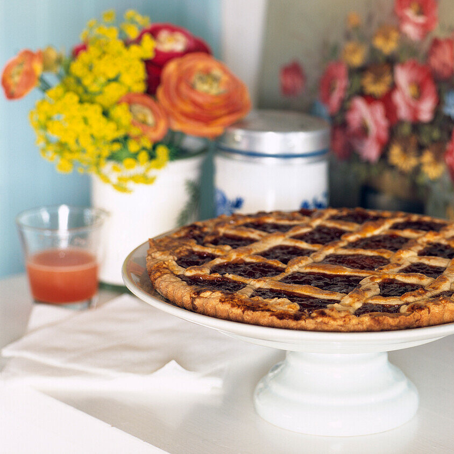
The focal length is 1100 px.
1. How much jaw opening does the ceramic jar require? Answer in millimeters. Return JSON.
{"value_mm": 113}
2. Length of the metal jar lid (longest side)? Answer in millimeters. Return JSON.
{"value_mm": 102}
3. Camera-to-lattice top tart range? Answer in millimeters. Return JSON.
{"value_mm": 813}
